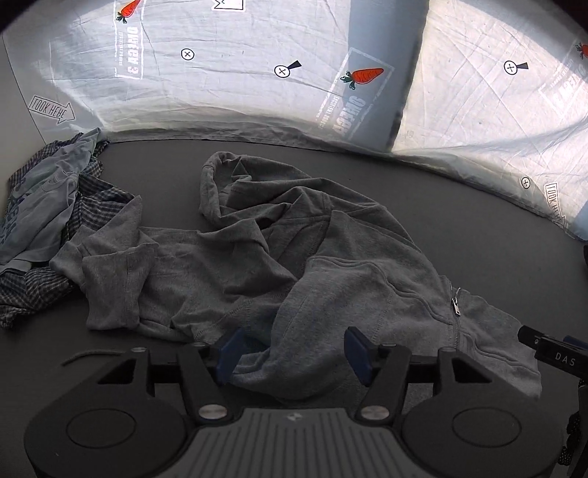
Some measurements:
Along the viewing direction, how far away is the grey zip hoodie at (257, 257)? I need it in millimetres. Roughly 275 millimetres
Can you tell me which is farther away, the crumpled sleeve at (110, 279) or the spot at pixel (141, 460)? The crumpled sleeve at (110, 279)
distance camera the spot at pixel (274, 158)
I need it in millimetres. Roughly 472 millimetres
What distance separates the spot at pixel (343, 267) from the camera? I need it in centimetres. Roughly 28.2 centimetres
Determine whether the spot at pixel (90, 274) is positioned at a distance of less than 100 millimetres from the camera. No
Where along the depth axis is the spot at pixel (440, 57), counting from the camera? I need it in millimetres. Roughly 296 millimetres
